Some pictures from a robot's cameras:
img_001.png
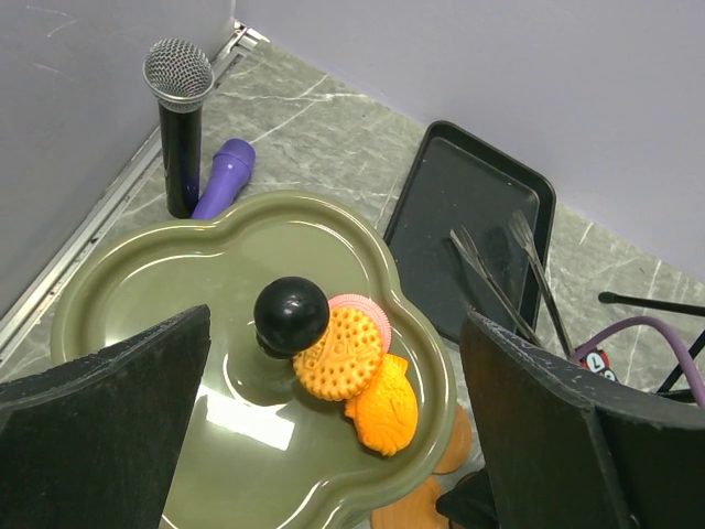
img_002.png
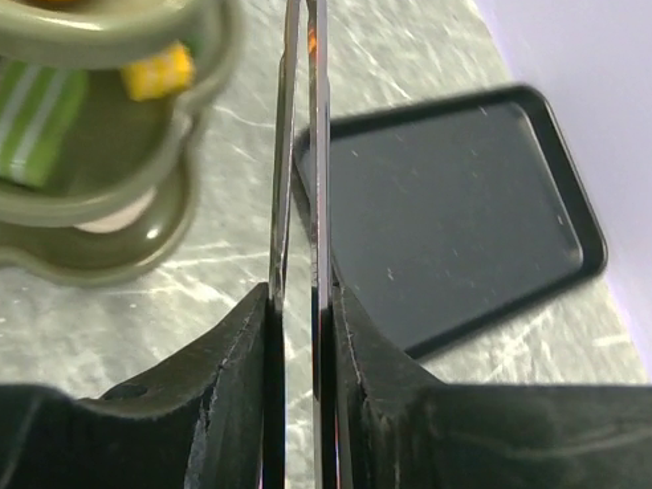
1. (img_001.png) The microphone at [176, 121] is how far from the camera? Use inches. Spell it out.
fourteen inches
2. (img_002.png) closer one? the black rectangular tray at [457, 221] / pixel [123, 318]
pixel [123, 318]
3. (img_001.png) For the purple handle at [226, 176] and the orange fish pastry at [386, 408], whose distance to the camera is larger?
the purple handle
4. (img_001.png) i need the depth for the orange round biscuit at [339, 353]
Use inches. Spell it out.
eight inches
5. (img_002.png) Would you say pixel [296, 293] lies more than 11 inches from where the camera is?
yes
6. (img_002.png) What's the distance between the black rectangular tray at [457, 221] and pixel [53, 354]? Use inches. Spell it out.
sixteen inches
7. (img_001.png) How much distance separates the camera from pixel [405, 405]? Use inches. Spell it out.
nine inches
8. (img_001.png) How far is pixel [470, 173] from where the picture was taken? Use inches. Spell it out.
twenty-seven inches
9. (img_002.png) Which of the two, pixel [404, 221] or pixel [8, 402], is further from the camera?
pixel [404, 221]
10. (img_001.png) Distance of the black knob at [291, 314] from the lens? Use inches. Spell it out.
six inches
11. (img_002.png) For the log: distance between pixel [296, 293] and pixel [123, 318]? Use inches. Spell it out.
six inches
